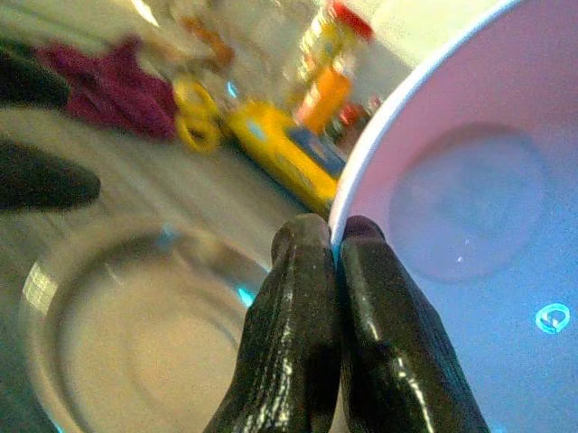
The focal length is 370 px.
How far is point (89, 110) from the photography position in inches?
12.67

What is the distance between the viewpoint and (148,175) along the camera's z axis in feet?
1.03

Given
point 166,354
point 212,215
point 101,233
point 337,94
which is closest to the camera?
point 166,354

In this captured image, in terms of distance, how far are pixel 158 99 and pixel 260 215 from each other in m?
0.16

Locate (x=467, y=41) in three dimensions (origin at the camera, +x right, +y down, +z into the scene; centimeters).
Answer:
(3.5, -3.3, 7.0)

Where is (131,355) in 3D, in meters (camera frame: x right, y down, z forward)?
(-0.073, 0.068, 0.167)

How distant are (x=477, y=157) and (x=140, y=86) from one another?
0.34 metres

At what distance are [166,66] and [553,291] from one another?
51.6 centimetres

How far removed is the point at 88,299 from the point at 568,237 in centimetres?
21.7

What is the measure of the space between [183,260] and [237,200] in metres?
0.15

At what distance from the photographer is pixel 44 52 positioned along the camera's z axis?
32.7 centimetres

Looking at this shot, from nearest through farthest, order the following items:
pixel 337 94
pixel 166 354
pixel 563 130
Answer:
pixel 563 130, pixel 166 354, pixel 337 94

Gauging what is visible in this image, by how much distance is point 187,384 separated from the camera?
0.569 feet

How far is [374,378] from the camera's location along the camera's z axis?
0.188ft

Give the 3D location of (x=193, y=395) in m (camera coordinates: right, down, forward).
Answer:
(-0.045, 0.089, 0.171)

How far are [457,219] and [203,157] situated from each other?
12.70 inches

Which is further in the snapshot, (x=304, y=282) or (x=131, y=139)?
(x=131, y=139)

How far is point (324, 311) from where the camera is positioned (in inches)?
2.44

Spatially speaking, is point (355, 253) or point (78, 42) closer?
point (355, 253)

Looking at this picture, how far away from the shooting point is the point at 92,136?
12.25 inches

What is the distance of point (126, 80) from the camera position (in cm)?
36.5

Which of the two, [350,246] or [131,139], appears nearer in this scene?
[350,246]

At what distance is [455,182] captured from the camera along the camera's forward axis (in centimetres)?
12.7
